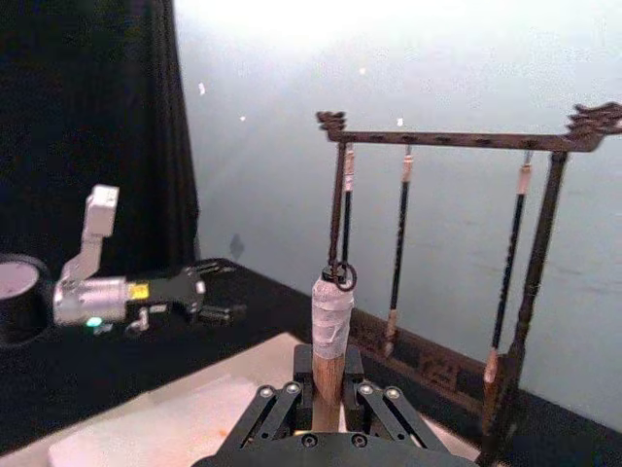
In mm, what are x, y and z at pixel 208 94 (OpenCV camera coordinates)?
(-260, -361, 989)

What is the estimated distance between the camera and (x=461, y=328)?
0.592m

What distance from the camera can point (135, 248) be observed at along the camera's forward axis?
1.081 meters

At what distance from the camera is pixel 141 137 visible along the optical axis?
1.038m

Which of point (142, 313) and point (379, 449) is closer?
point (379, 449)

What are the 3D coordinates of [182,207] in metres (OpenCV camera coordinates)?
(-0.368, -0.076, 1.113)

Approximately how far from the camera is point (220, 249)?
1.085 metres

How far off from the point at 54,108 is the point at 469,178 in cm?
93.5

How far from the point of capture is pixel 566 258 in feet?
1.551

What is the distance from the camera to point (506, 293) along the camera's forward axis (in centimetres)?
36.1

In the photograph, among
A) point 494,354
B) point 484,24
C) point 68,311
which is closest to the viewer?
point 494,354

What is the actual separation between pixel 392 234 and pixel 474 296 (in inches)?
6.47

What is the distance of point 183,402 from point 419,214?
43.5cm

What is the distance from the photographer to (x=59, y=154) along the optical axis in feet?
3.039

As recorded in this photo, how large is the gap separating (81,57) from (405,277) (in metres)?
0.915

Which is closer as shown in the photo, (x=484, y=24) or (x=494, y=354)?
(x=494, y=354)

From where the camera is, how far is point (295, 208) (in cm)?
82.2

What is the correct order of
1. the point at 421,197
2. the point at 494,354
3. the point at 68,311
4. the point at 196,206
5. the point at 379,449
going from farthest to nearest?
the point at 196,206 → the point at 421,197 → the point at 68,311 → the point at 494,354 → the point at 379,449

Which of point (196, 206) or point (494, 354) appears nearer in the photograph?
point (494, 354)

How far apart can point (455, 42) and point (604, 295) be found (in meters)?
0.376

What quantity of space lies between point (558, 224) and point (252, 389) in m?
0.448

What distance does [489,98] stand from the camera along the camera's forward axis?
506 millimetres

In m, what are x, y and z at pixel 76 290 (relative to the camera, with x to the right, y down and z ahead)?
(-0.275, 0.067, 0.449)
